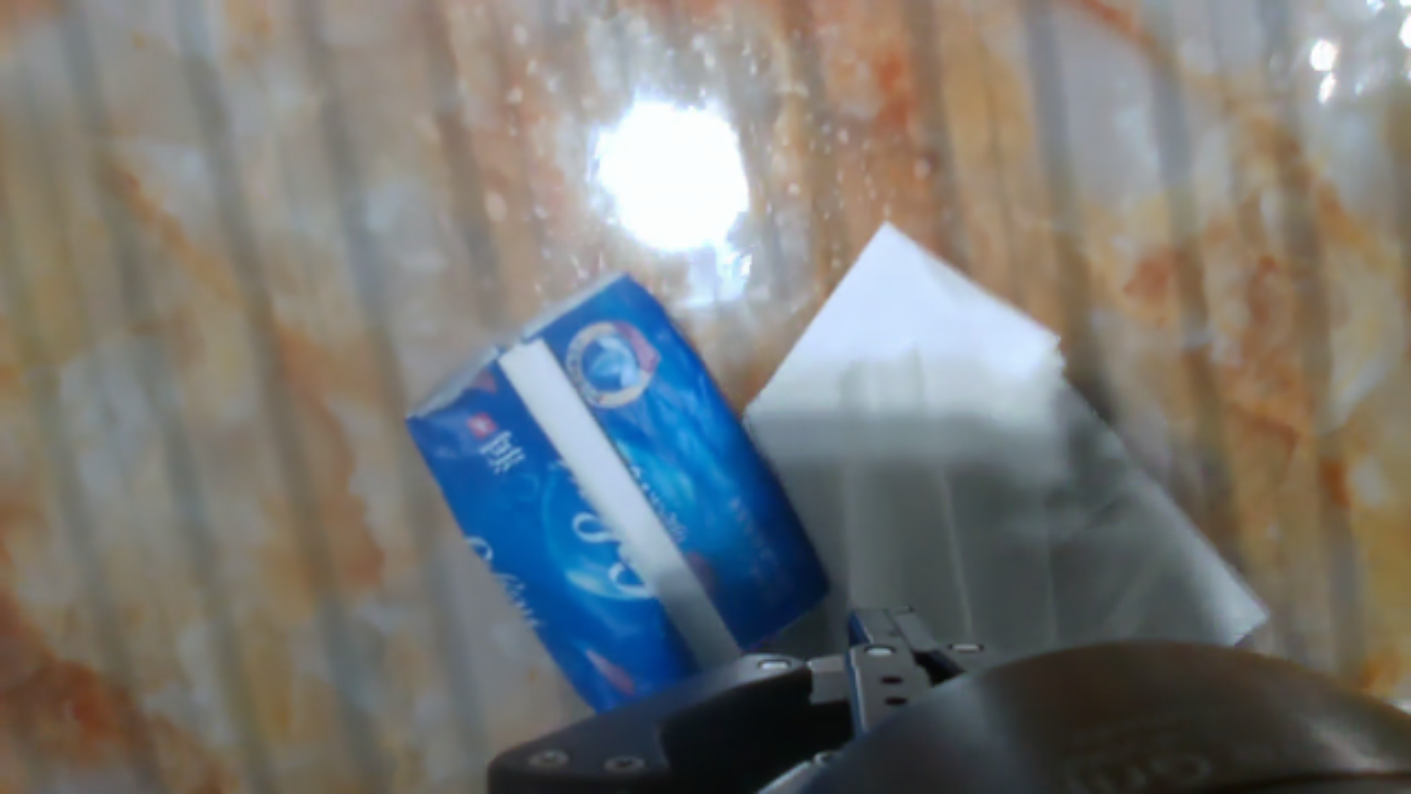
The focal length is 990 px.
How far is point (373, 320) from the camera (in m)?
0.392
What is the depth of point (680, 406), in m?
0.355
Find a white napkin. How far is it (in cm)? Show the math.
Position in the image: (986, 517)
Edges: (827, 613), (1090, 413)
Apparent span = √((1090 − 827)² + (613 − 413)²) = 330 px
Physical span ≈ 13.2 cm
Distance from the camera = focal length × physical span ÷ apparent span = 990 × 13.2 ÷ 330 = 39.6 cm
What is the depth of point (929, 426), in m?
0.396
